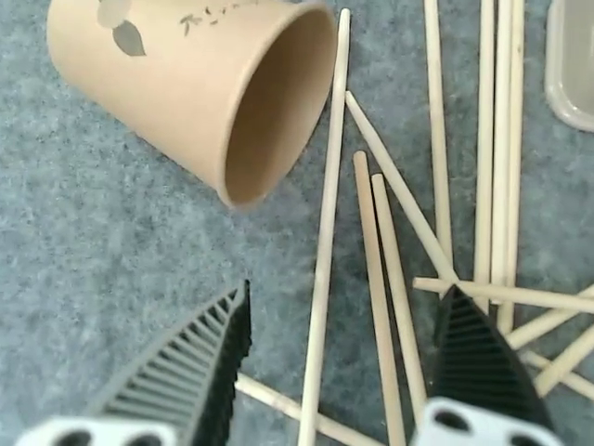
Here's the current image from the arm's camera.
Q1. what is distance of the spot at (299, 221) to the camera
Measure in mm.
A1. Depth: 176 millimeters.

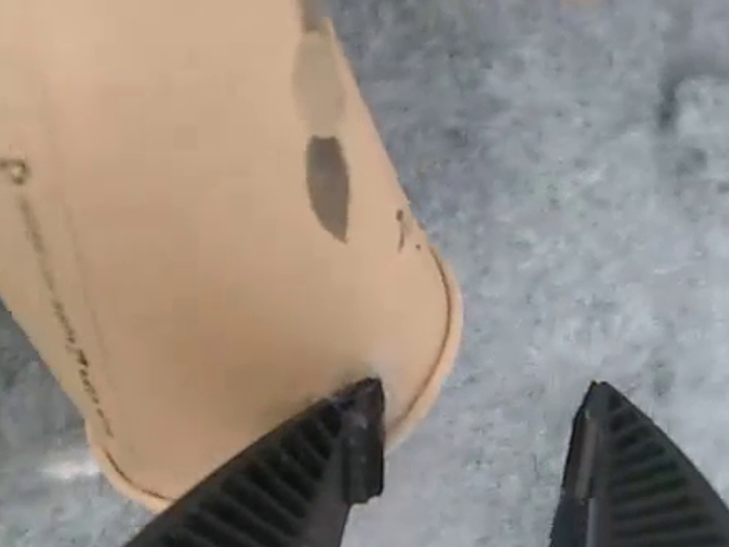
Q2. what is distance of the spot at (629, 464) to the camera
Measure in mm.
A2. Depth: 107 millimeters.

